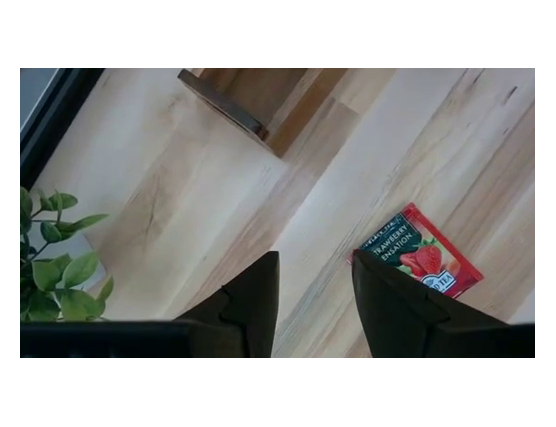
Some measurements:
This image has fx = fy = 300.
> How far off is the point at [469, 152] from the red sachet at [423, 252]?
83 mm
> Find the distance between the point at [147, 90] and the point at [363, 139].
199 mm
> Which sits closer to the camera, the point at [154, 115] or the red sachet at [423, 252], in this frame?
the red sachet at [423, 252]
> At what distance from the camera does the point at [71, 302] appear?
194 mm
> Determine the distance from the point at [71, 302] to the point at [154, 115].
167 mm
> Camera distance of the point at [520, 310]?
208 mm
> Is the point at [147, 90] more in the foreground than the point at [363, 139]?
no
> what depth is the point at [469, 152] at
218 mm
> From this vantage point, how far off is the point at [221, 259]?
257 mm
